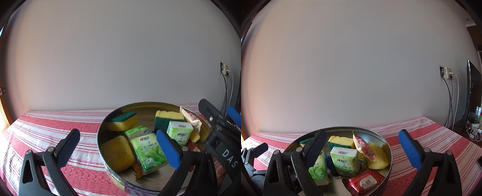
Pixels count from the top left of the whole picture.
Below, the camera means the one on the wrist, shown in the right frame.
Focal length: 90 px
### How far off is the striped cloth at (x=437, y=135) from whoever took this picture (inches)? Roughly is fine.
10 in

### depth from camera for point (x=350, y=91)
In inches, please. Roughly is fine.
15 in

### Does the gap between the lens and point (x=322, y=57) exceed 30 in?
no

